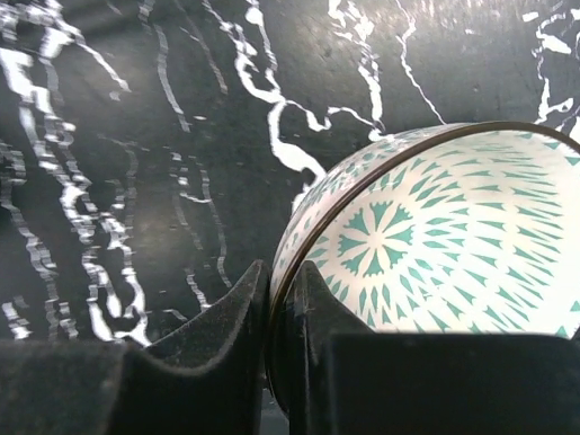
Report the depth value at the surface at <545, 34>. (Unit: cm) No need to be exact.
Approx. 19 centimetres
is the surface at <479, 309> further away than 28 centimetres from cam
Nope
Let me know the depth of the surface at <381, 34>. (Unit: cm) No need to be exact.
Approx. 20 centimetres
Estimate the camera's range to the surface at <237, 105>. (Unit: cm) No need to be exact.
Approx. 23 centimetres
